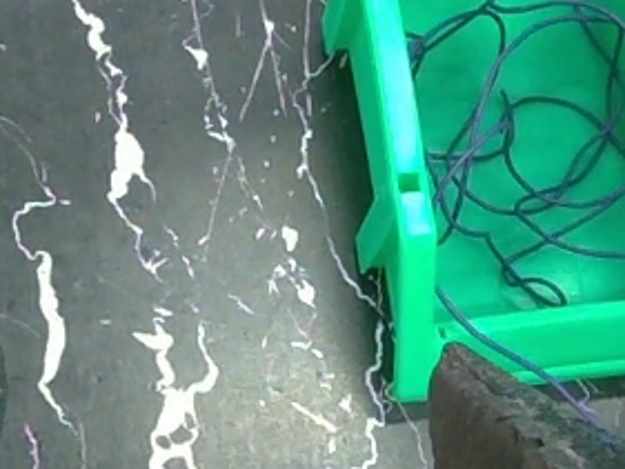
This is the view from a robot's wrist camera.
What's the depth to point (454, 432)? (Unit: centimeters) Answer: It's 13 cm away.
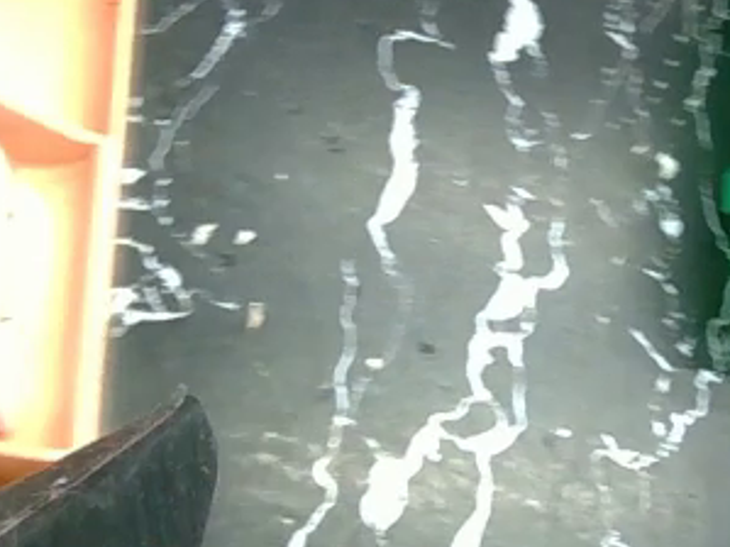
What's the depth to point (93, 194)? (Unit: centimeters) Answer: It's 28 cm away.
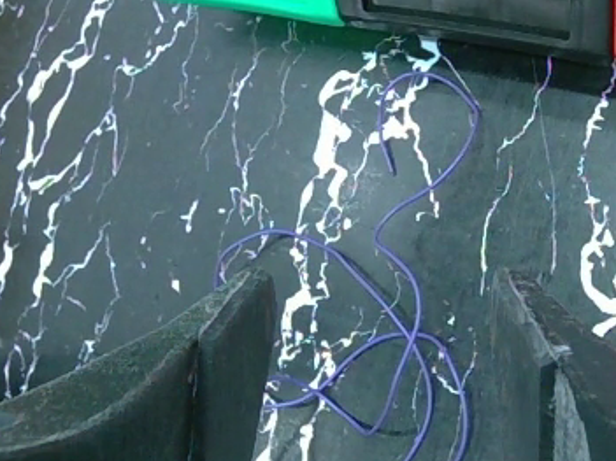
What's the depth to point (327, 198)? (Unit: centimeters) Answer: It's 35 cm away.
